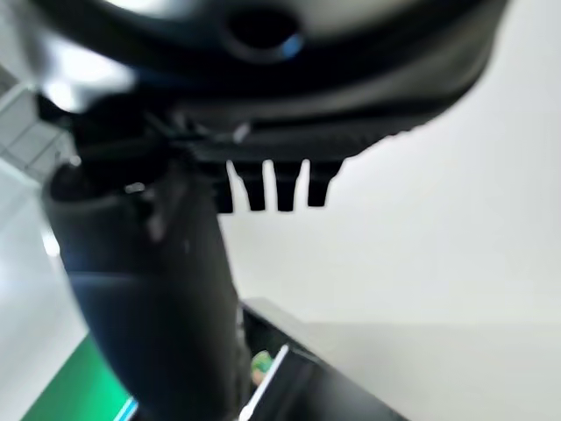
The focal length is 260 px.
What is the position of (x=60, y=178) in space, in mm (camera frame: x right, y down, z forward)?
(-41, -8, 50)

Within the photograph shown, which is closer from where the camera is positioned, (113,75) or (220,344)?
(113,75)

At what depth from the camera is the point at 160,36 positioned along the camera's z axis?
0.144ft

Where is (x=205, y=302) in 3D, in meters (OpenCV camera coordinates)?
(-0.019, 0.021, 0.066)

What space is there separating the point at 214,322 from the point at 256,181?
0.067 m

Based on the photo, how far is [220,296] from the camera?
2.81 inches

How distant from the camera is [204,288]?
66 millimetres

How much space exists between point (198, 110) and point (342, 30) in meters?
0.029

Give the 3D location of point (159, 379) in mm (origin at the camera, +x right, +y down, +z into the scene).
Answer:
(-29, 39, 64)

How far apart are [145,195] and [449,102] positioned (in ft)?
0.227

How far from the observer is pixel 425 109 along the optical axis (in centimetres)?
6.2

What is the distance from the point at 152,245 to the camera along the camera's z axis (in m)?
0.054

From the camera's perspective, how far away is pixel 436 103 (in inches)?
2.37

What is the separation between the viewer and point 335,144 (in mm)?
70

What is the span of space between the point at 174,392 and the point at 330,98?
0.080m

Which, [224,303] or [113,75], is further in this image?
[224,303]

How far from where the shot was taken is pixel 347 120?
2.45 inches

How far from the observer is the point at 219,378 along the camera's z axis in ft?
0.236

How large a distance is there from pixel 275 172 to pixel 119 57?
9.4cm

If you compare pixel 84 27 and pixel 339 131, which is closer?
pixel 84 27
